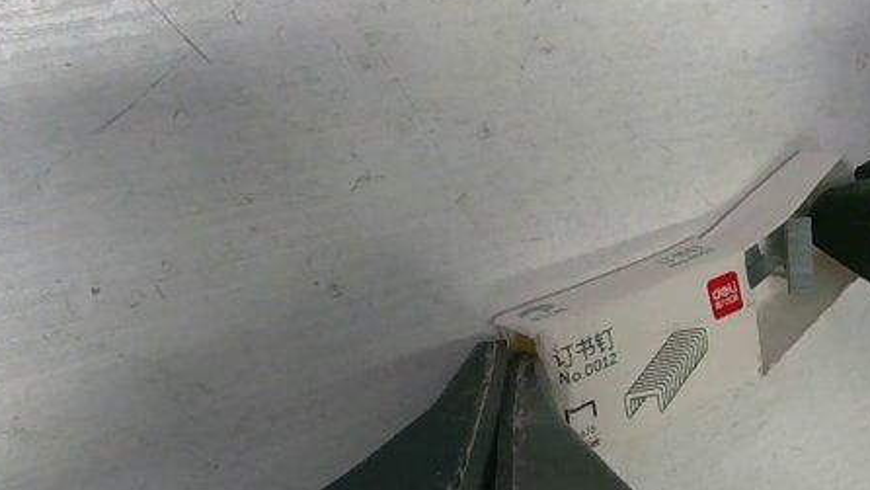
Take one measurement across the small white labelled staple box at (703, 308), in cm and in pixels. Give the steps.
Real span ≈ 3.3 cm
Endpoints: (671, 248), (744, 384)
Span in the image = √((744 − 671)² + (384 − 248)²) = 154 px
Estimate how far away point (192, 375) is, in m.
0.125
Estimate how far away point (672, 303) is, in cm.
15.0
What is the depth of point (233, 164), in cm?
12.2
